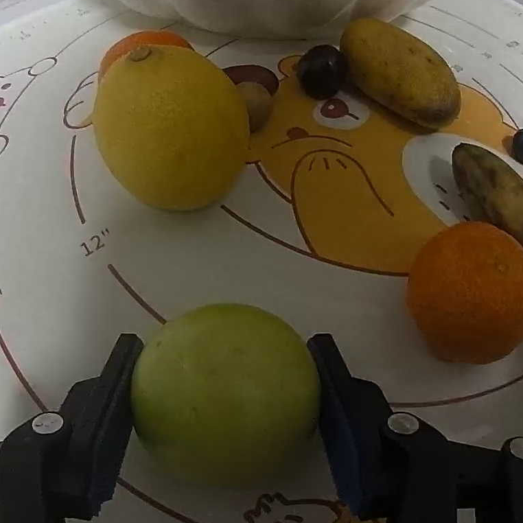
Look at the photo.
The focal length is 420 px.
<question>Up or down: where is the round green fruit at column 227, row 385 in the image relative to the yellow lemon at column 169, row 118?</question>
<answer>Down.</answer>
<question>Hey, quick question: would the yellow lemon be narrow enough for the gripper if the fingers open to 2 centimeters?</question>
<answer>No.</answer>
<question>Judging by depth from the camera, is the round green fruit at column 227, row 385 farther or closer than the yellow lemon?</question>
<answer>Closer.</answer>
